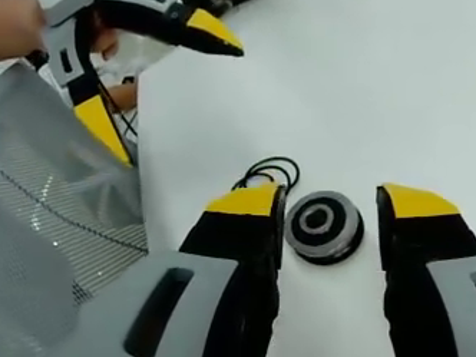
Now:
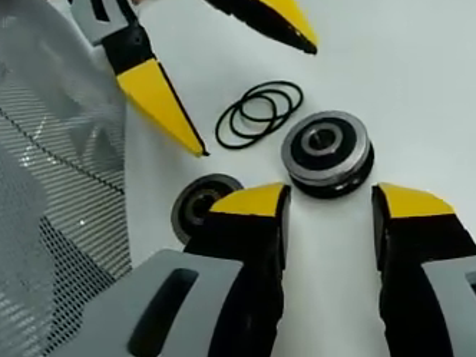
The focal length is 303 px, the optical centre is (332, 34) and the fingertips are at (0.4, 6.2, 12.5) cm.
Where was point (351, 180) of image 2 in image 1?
[345, 249]
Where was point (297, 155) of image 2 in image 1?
[297, 232]
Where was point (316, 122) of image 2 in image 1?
[311, 203]
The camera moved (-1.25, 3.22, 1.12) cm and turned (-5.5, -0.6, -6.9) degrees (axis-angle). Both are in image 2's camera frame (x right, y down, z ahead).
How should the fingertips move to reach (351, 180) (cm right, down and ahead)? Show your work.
Same point in image 1: (345, 249)
Lens distortion: too large to triangulate
Depth by eye ≈ 12.3 cm
Right of the camera ≈ 0.8 cm
Down from the camera ≈ 6.5 cm
Offset = (right, down, depth) - fingertips = (0.8, 6.5, 12.3) - (0.4, 6.2, 12.5) = (0.4, 0.3, -0.2) cm
Between the fingers? yes
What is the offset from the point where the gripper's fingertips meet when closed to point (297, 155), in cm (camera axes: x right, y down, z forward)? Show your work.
Same point in image 1: (297, 232)
Lens distortion: too large to triangulate
Depth by eye ≈ 13.1 cm
Right of the camera ≈ -1.6 cm
Down from the camera ≈ 5.6 cm
Offset = (right, down, depth) - fingertips = (-1.6, 5.6, 13.1) - (0.4, 6.2, 12.5) = (-2.0, -0.6, 0.6) cm
Between the fingers? maybe
